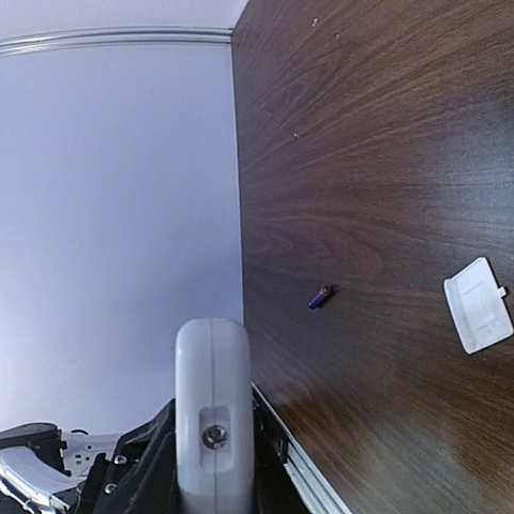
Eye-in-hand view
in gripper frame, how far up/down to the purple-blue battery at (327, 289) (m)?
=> 0.092 m down.
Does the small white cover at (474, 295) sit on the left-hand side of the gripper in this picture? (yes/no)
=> No.
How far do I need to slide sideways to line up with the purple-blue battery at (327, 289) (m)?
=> 0.120 m right.
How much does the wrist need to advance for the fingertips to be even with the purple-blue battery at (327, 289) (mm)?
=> 258 mm.
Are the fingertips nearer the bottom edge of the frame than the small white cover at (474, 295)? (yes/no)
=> Yes.
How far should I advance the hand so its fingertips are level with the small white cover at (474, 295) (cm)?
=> 8.9 cm.
